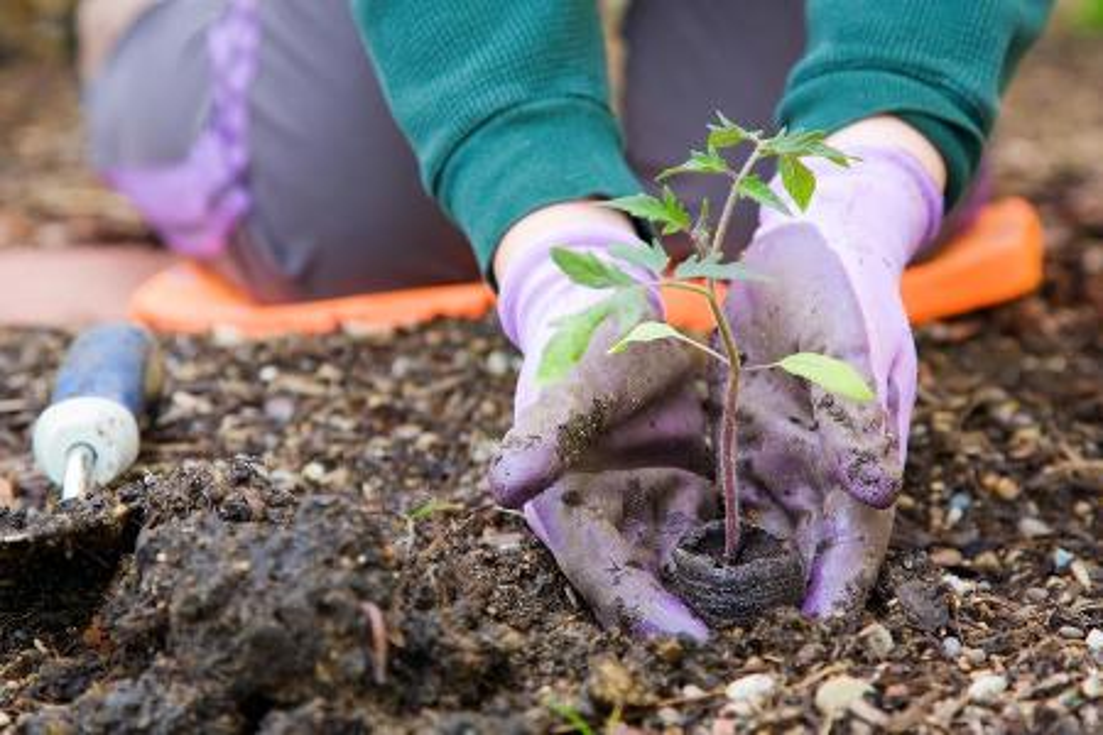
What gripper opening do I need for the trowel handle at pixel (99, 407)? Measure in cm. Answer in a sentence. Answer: That'd be about 4.2 centimetres.
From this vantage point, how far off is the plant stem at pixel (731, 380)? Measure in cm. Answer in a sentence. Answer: The camera is 86.8 centimetres from the plant stem at pixel (731, 380).
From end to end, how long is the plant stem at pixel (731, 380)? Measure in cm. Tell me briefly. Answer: Somewhere around 15.8 centimetres.
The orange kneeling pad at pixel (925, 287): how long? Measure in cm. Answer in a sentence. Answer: I'd put the orange kneeling pad at pixel (925, 287) at 50.6 centimetres.
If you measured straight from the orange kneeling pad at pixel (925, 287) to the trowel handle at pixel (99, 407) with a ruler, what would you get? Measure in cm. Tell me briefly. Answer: Roughly 48.4 centimetres.
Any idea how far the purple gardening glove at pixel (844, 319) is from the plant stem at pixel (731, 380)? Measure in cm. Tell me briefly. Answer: Somewhere around 8.9 centimetres.
